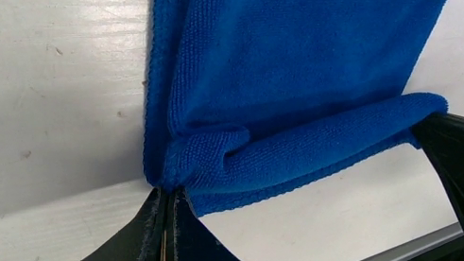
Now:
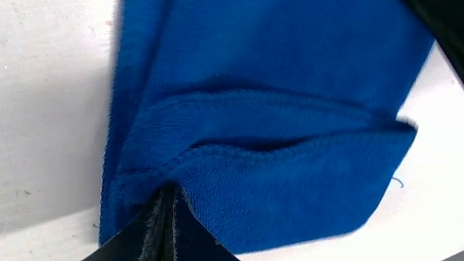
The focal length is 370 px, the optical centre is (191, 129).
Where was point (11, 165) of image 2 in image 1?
[49, 8]
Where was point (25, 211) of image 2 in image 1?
[51, 76]
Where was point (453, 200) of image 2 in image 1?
hidden
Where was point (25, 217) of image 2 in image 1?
[50, 84]
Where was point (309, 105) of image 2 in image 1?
[351, 17]
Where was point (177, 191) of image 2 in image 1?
on the gripper
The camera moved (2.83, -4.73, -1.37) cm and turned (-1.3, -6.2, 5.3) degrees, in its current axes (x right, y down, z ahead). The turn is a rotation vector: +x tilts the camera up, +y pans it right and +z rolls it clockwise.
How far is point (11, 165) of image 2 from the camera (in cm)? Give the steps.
In image 1: (49, 8)
Lens distortion: small
Without the rotation = (49, 8) rotated by (1.3, 6.2, -5.3) degrees = (82, 15)
Disparity in y = 15 − 165 = -150 px
Pixels from centre = 15 − 129 = -114 px
Depth = (focal length × move down − pixels from centre × move ahead) ÷ disparity = (370 × (-4.73) − (-114) × (-1.37)) ÷ (-150) = (-1750.1 − 156.18) ÷ (-150) = -1906.28 ÷ (-150) = 12.7 cm
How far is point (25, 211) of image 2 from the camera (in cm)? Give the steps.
In image 1: (51, 76)
Lens distortion: small
Without the rotation = (51, 76) rotated by (1.3, 6.2, -5.3) degrees = (90, 80)
Disparity in y = 80 − 211 = -131 px
Pixels from centre = 80 − 129 = -49 px
Depth = (focal length × move down − pixels from centre × move ahead) ÷ disparity = (370 × (-4.73) − (-49) × (-1.37)) ÷ (-131) = (-1750.1 − 67.13) ÷ (-131) = -1817.23 ÷ (-131) = 13.9 cm
